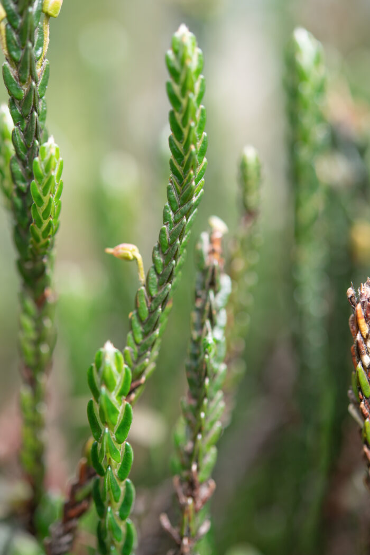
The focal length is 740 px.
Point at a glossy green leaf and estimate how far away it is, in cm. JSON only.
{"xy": [93, 421], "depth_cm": 7.0}
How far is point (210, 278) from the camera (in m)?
0.077
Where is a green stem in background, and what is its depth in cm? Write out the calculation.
Location: (174, 208)
Opposite edges: (132, 402), (193, 36)
Size in the image = √((193 − 132)² + (402 − 36)²) = 371 px
True size ≈ 3.5 cm
Depth = focal length × true size ÷ size in the image = 740 × 3.5 ÷ 371 = 7.0 cm
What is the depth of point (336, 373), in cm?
10.5
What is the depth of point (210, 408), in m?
0.076
